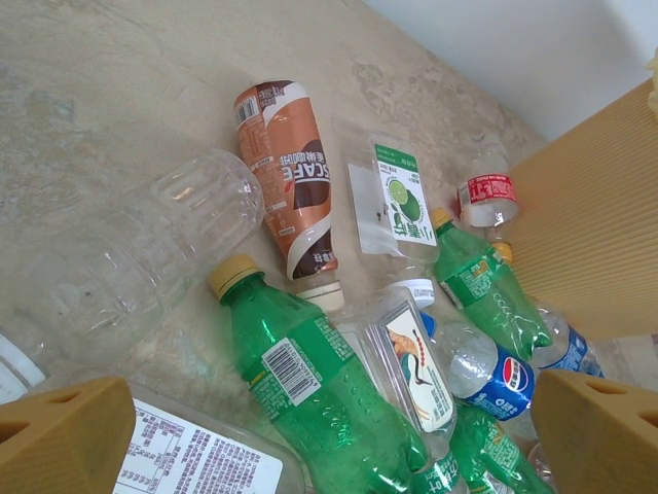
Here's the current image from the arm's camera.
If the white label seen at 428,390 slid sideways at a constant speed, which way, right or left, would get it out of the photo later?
Left.
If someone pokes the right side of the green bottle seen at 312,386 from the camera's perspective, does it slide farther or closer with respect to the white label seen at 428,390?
Farther.
